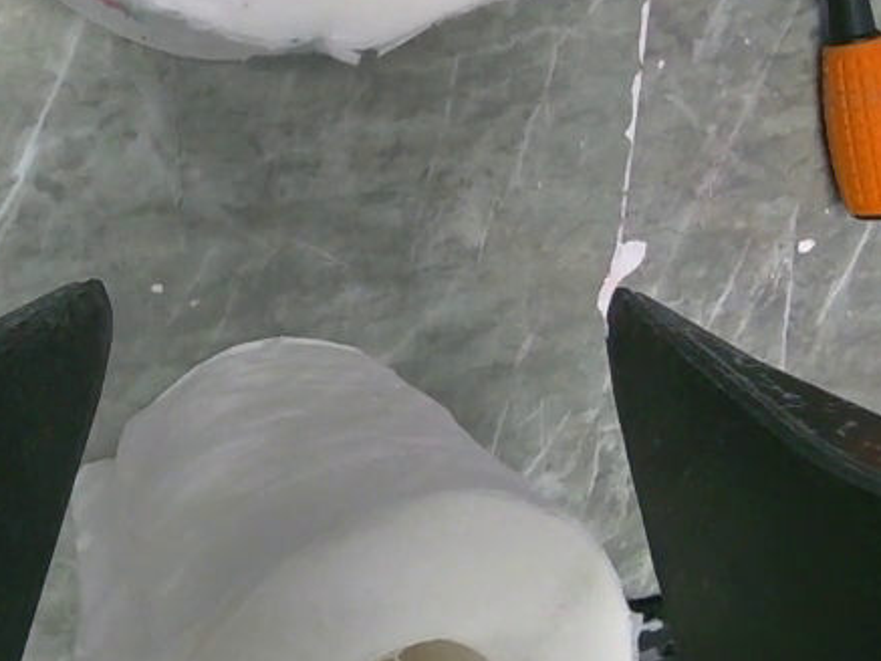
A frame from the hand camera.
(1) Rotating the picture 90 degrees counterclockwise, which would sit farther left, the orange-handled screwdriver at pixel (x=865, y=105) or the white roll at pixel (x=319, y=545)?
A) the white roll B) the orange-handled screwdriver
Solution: B)
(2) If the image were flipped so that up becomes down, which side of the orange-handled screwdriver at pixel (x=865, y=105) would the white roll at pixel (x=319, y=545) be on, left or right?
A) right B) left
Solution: B)
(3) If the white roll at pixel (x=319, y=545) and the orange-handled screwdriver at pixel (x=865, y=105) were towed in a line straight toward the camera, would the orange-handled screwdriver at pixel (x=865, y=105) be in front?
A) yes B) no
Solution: B)
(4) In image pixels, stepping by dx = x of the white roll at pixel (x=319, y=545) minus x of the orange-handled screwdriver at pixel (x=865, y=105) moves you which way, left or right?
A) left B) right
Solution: A)
